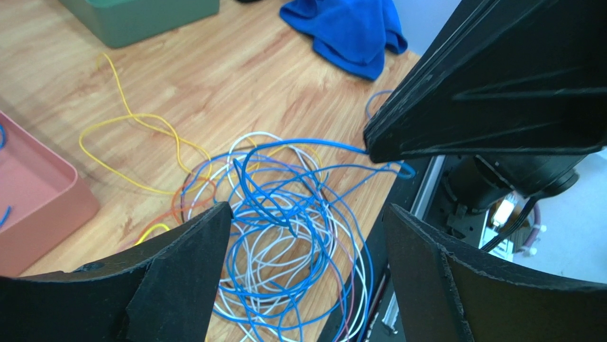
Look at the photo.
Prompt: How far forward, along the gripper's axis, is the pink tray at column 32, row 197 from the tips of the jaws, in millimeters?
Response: Roughly 78 millimeters.

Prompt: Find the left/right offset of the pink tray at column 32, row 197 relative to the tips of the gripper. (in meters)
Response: Left: 0.251 meters.

